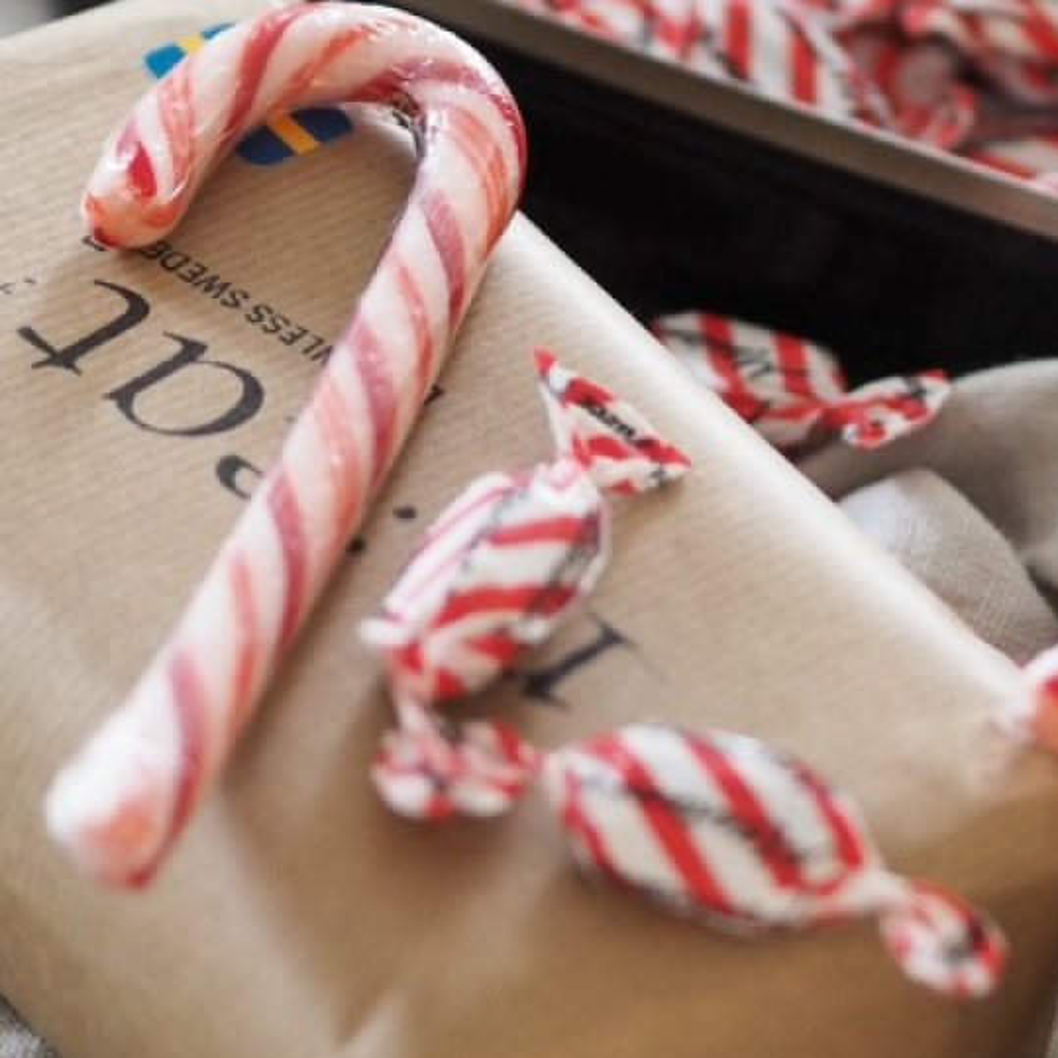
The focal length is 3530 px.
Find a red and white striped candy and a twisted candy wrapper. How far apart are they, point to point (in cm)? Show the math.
Red and white striped candy: pixel (342, 405), depth ≈ 42.9 cm
Twisted candy wrapper: pixel (756, 846), depth ≈ 39.4 cm
Gap in the image plane ≈ 7.3 cm
Depth gap = 42.9 - 39.4 = 3.5 cm
Straight-line distance = √(gap in the image plane² + depth gap²) = √(7.3² + 3.5²) = 8.1 cm
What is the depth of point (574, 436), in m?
0.44
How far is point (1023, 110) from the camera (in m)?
0.63
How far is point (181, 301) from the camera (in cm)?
45.6
